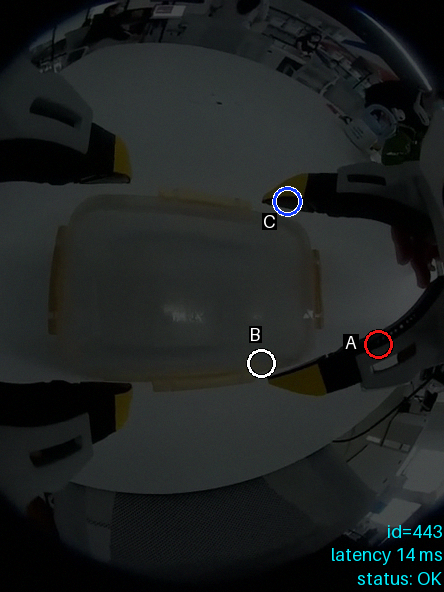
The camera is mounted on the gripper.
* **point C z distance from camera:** 0.13 meters.
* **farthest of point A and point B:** Point B.
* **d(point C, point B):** 0.15 meters.
